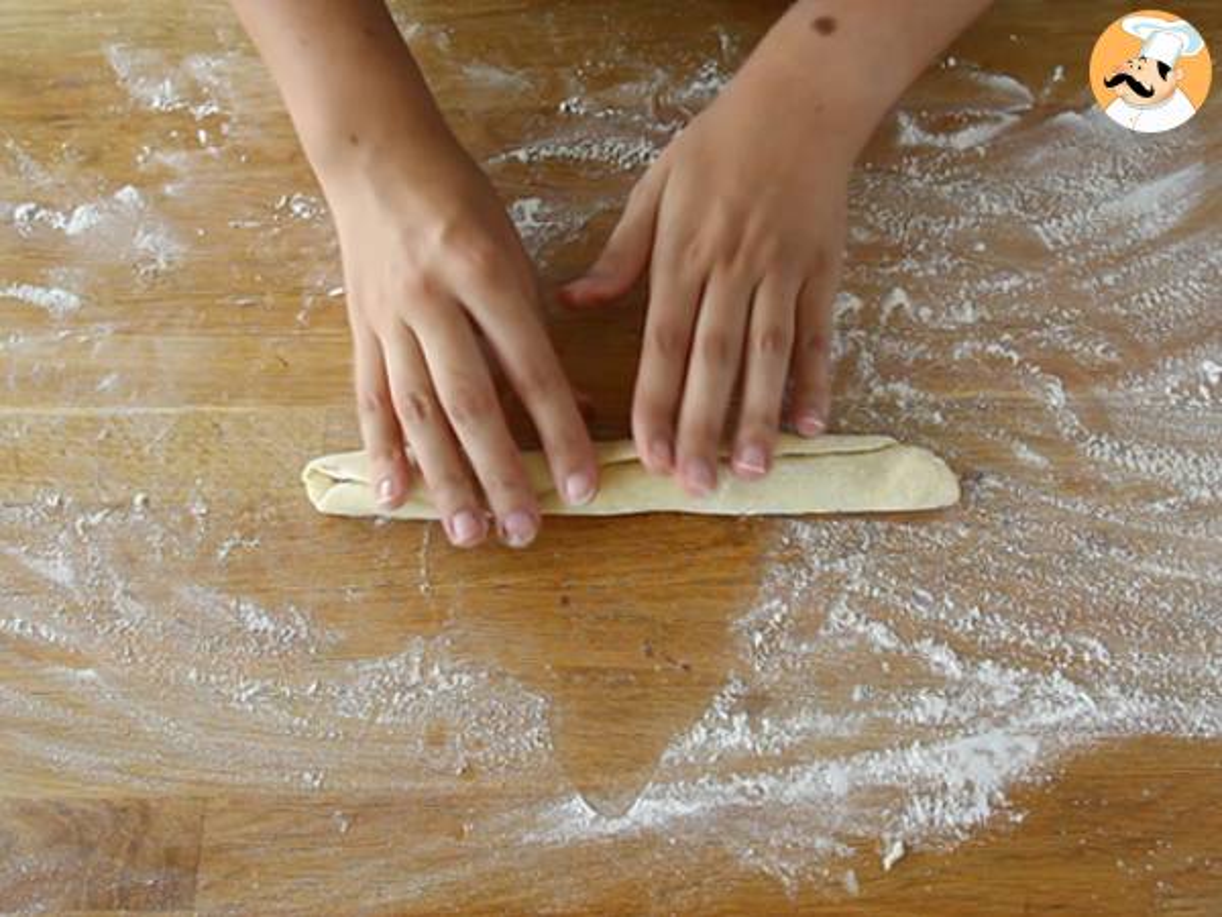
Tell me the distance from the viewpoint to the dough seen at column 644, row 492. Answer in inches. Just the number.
31.5

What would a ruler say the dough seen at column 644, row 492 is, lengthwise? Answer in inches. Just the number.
10.8

